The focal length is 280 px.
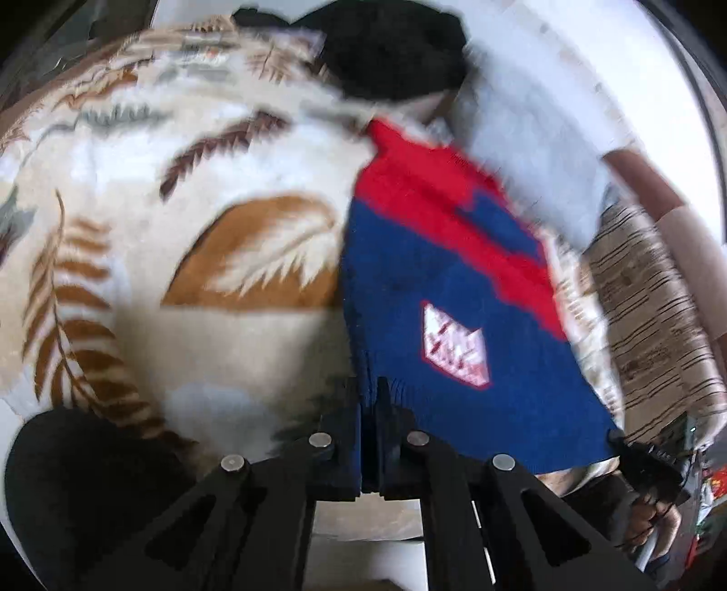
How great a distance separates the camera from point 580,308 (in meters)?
0.516

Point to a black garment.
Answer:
[395, 49]

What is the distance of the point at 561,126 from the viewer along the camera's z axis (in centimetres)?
46.9

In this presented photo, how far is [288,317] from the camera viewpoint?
17.1 centimetres

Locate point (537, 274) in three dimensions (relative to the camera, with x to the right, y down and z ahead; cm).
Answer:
(30.7, -6.5, 41.4)

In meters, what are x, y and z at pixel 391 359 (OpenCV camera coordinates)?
(0.019, 0.031, 0.179)

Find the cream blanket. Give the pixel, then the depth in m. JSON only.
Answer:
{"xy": [159, 204], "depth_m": 0.156}

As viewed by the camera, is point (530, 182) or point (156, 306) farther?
point (530, 182)

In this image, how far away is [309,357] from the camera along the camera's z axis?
167 millimetres

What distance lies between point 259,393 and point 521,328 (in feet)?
0.987

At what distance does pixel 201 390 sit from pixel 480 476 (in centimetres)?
13.7

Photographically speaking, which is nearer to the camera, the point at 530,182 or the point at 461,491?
the point at 461,491

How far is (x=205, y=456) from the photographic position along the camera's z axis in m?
0.116

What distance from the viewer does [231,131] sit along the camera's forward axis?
0.752ft

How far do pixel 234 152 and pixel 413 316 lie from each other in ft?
0.744

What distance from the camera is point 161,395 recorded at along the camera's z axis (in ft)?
0.383

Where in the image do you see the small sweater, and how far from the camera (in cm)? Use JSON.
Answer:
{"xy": [454, 309], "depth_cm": 24.7}

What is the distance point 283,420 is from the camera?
0.470 feet

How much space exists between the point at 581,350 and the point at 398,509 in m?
0.466

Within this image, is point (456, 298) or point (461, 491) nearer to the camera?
point (461, 491)
